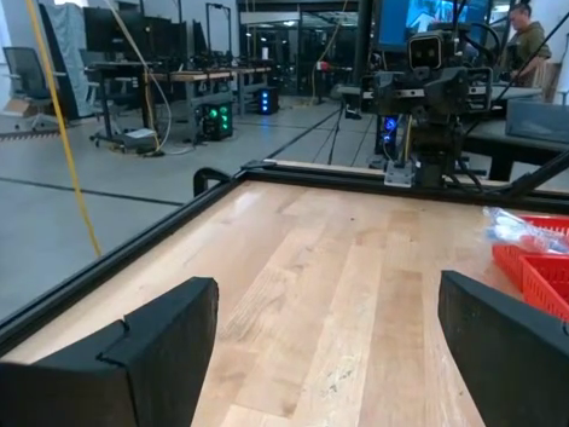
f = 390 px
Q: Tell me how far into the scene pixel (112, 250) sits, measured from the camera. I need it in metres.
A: about 0.488m
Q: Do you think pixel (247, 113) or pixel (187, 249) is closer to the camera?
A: pixel (187, 249)
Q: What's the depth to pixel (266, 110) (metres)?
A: about 5.443m
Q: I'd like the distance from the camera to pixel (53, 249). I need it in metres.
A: about 2.277m
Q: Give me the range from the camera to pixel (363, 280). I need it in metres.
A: about 0.456m
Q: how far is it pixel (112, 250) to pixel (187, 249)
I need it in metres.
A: about 0.092m
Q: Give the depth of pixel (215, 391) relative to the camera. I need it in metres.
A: about 0.304m
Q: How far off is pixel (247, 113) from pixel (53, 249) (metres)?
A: about 3.782m
